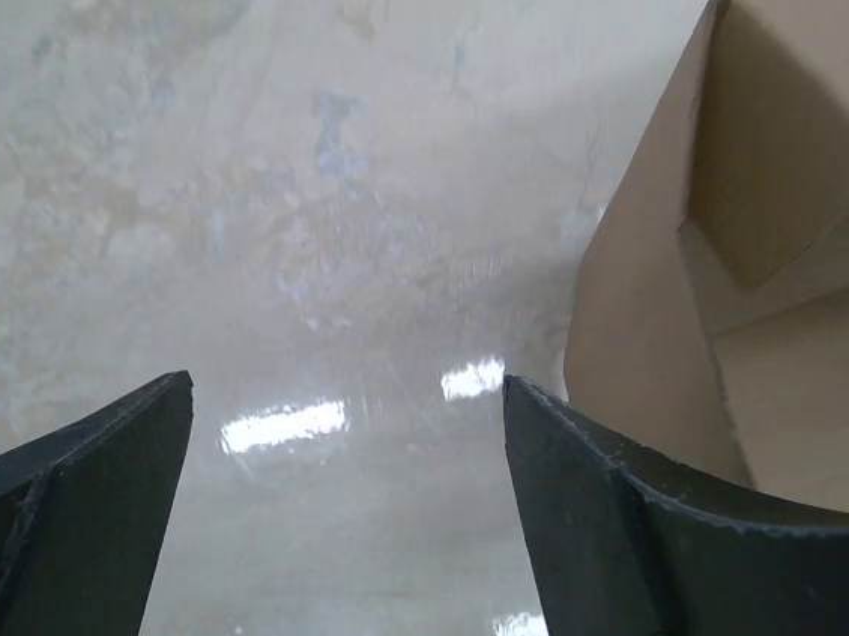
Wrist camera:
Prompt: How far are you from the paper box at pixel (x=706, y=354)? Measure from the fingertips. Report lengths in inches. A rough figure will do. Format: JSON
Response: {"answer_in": 3}

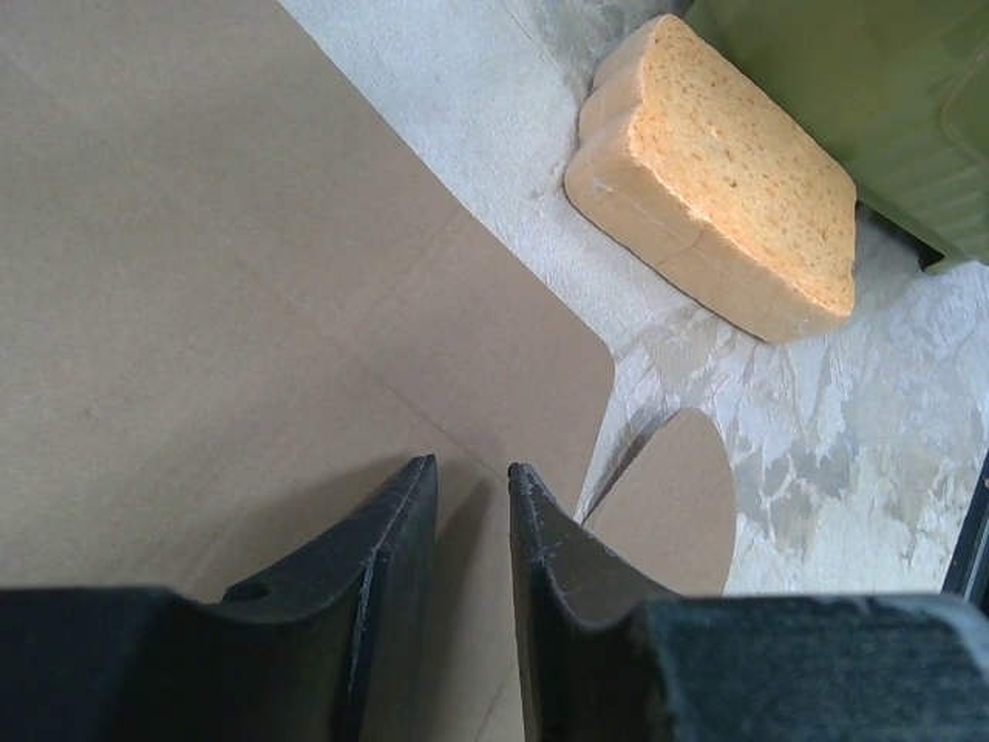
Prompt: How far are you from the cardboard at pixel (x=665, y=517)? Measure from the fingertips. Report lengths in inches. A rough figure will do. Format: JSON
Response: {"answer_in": 3}

